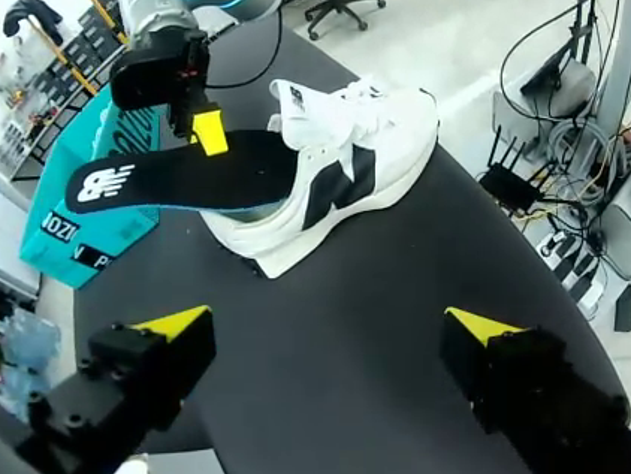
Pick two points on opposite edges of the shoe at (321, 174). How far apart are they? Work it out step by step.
Real size ~ 24.0 cm
Edges: (267, 275), (370, 84)
Apparent size = sqrt((370 - 267)**2 + (275 - 84)**2) = 217 px
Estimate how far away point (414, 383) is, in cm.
24.2
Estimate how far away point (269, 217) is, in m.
0.30
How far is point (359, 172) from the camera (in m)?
0.32
